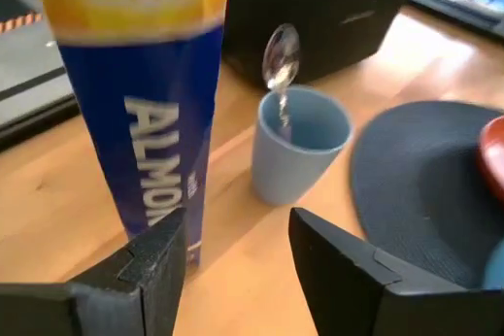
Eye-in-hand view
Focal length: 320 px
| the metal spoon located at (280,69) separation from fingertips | 7 inches |
